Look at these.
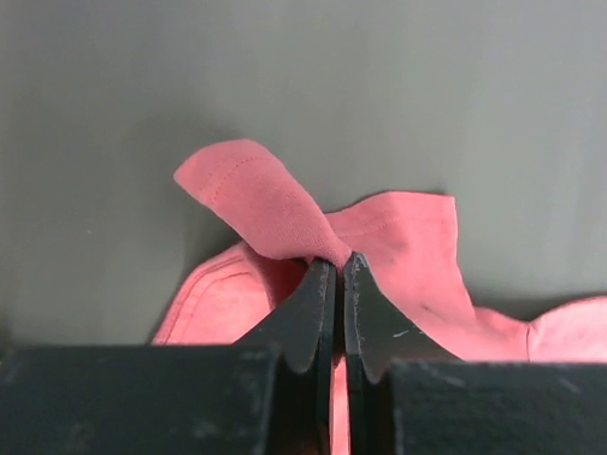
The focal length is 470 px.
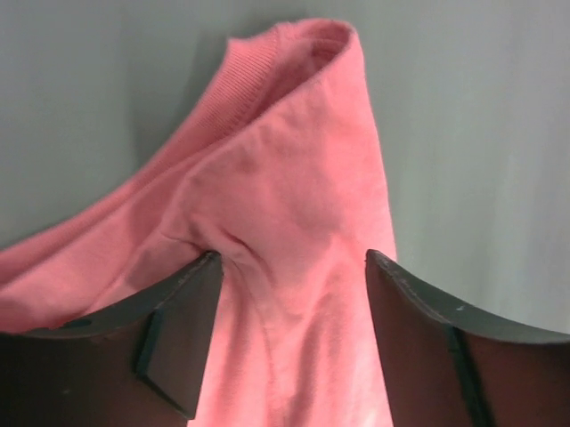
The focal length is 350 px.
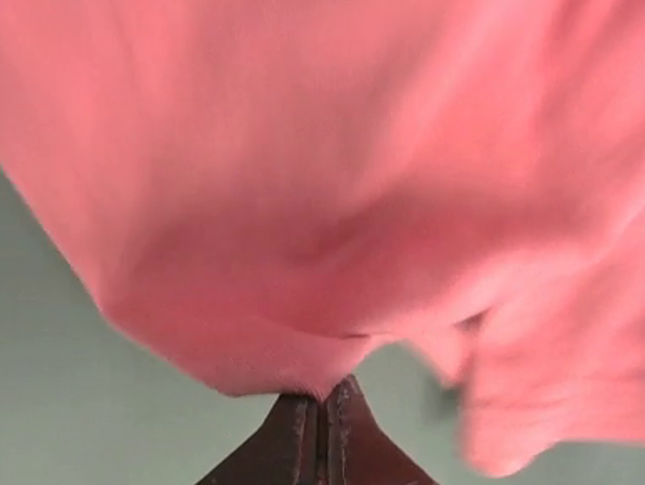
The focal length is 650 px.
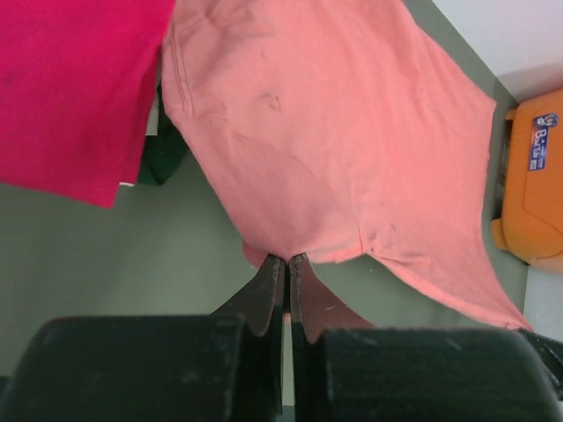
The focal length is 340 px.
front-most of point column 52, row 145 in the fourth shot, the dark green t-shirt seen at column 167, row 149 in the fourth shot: point column 52, row 145 in the fourth shot
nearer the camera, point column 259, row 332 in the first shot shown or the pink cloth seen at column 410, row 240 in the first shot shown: point column 259, row 332 in the first shot shown
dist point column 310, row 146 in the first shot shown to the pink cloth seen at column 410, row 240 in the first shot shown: 7 cm
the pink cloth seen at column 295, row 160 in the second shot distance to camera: 14 cm
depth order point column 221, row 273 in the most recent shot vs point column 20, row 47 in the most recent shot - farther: point column 221, row 273 in the most recent shot
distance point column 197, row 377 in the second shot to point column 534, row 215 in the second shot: 26 cm
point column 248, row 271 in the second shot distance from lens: 14 cm
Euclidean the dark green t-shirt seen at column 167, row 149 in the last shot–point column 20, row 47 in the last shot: 13 cm
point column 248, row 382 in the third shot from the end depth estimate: 16 cm
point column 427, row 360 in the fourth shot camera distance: 3 cm
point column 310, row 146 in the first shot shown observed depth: 23 cm
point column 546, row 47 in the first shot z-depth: 28 cm
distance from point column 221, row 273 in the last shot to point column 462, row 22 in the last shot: 65 cm
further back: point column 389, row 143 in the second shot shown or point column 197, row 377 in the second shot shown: point column 389, row 143 in the second shot shown
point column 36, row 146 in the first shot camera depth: 19 cm
